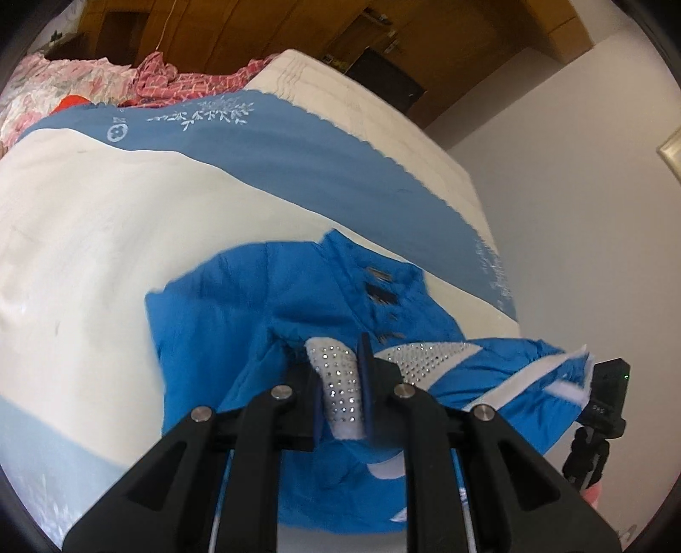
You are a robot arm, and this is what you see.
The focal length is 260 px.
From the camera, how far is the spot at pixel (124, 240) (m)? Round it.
0.19
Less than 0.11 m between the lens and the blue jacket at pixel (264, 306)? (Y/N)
N
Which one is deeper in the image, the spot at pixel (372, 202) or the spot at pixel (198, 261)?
spot at pixel (372, 202)
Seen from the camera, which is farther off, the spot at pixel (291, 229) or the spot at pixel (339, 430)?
spot at pixel (291, 229)
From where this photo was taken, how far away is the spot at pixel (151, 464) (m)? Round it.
0.04
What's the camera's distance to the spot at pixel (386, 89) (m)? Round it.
1.17
